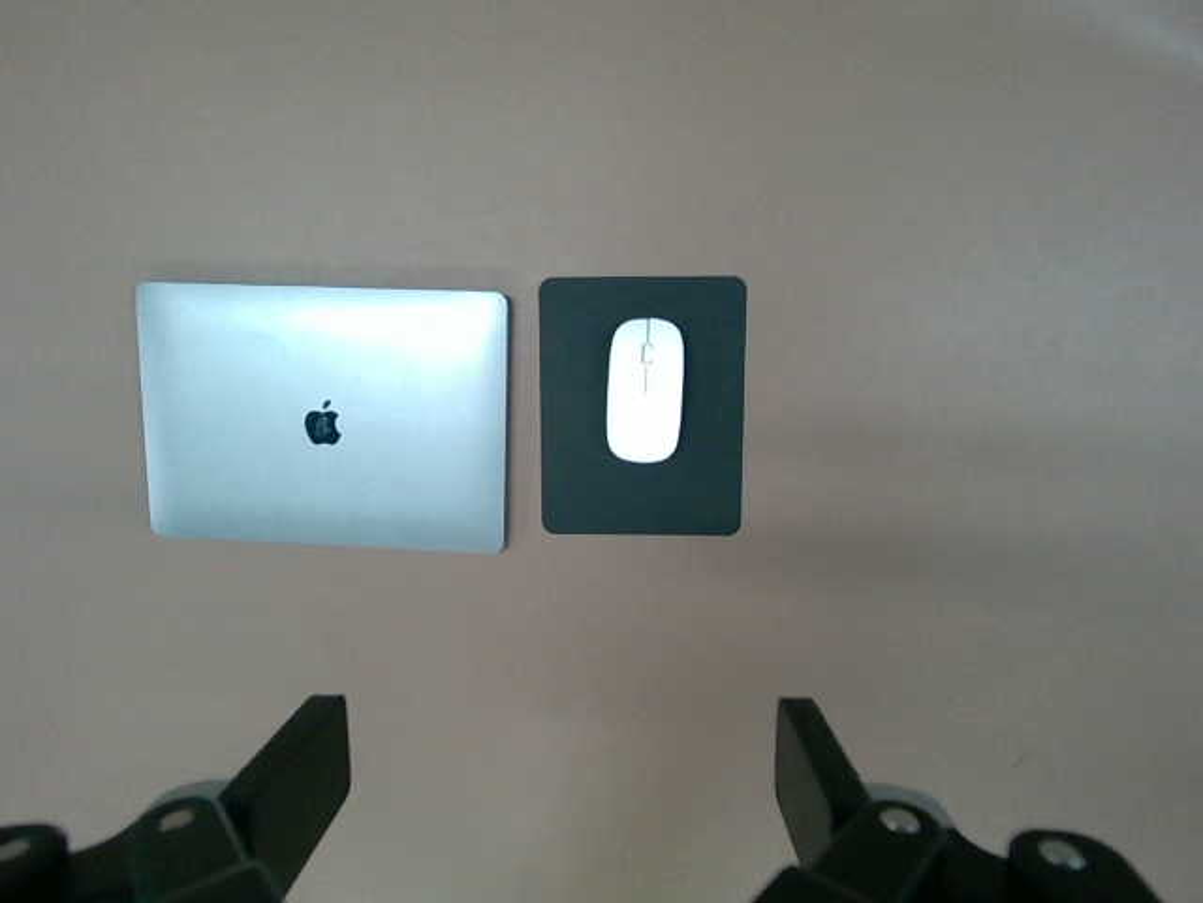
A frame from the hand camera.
the mouse physical width ... 2.3 inches
the mouse depth ... 22.3 inches
true width of the laptop ... 8.2 inches
